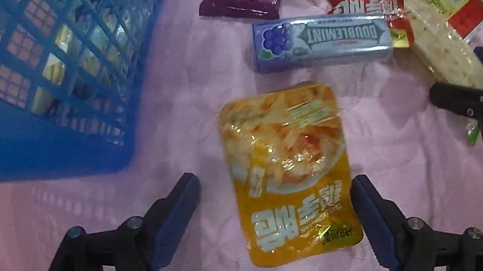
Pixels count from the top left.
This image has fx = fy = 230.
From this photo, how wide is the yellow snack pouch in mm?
~59 mm.
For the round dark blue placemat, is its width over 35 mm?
Not in view.
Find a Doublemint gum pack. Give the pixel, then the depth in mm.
(322, 43), 111 mm
